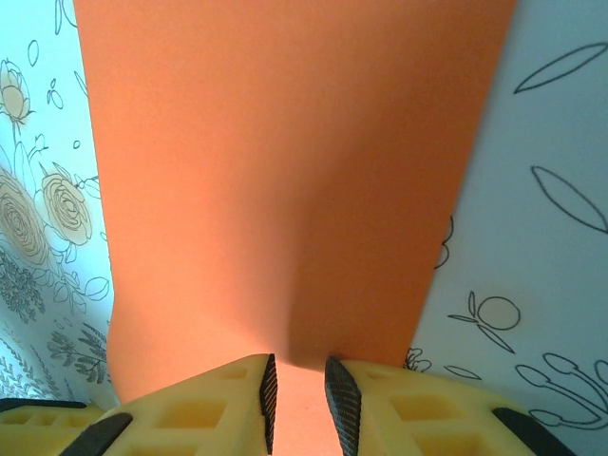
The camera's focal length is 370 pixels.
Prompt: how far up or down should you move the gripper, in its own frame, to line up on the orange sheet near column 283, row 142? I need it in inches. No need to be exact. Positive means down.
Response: -2

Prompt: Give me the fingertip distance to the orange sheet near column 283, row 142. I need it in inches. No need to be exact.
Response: 2

